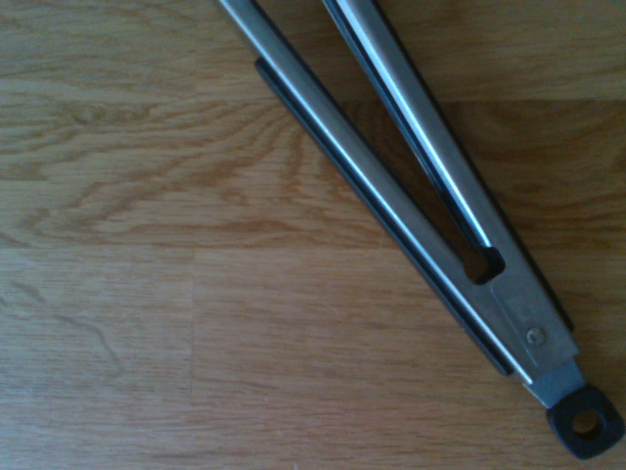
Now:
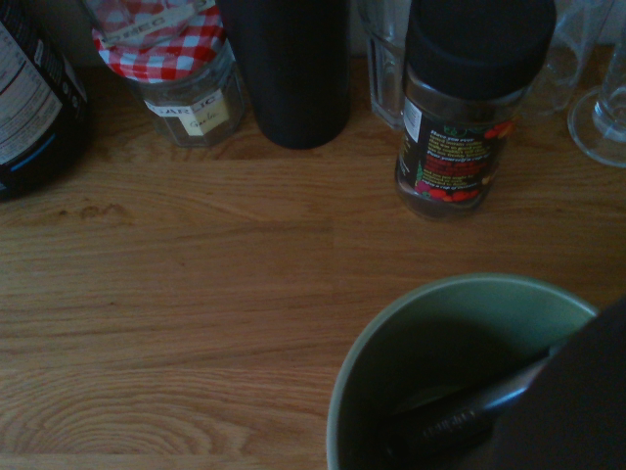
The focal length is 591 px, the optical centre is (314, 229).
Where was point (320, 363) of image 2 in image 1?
out of view
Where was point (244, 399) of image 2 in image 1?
out of view
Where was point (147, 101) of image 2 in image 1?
out of view
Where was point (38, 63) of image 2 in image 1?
out of view
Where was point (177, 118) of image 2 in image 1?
out of view
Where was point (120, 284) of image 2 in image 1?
out of view
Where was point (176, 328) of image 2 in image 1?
out of view
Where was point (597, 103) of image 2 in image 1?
out of view
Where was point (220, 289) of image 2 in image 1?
out of view
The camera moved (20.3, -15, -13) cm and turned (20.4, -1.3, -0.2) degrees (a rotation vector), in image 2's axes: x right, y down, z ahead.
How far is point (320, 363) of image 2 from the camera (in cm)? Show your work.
Same point in image 1: out of view, so can't triangulate
Depth ≈ 37.4 cm
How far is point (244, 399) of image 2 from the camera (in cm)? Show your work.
Same point in image 1: out of view, so can't triangulate
Depth ≈ 36.7 cm
